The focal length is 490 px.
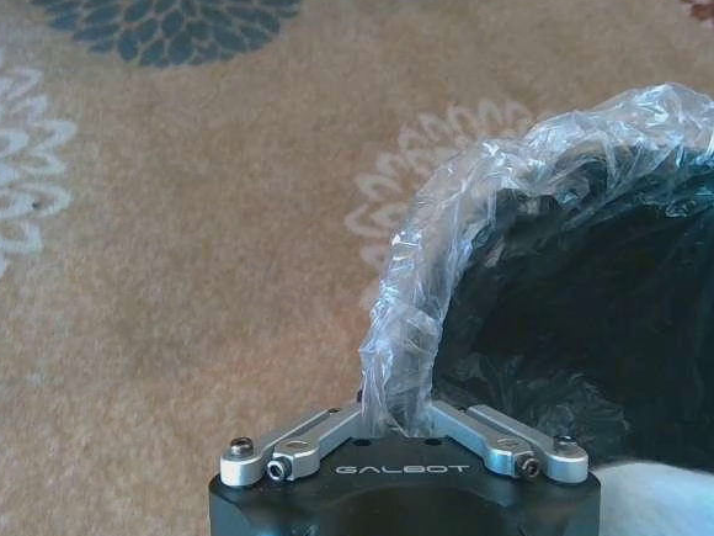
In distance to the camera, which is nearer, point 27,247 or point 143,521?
point 143,521

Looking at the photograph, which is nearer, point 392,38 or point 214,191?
point 214,191

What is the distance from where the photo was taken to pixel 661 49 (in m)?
0.779

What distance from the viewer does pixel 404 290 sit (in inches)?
6.43

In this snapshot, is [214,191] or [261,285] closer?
[261,285]

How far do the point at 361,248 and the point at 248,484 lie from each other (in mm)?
433

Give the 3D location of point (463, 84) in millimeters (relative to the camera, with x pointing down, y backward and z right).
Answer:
(-257, -687, 150)

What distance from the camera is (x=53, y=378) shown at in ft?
1.460

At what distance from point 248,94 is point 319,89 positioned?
0.306 feet

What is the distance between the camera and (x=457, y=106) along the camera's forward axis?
2.185 ft

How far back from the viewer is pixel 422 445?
5.61 inches

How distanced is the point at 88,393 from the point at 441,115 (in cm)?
52.7

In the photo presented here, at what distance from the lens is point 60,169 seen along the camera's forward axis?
0.548m

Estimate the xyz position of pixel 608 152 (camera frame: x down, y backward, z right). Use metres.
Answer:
(-0.044, -0.183, 0.095)

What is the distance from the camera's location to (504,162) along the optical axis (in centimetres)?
17.9

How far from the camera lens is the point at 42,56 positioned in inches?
24.39

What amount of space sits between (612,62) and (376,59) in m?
0.373

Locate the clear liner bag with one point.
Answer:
(481, 217)
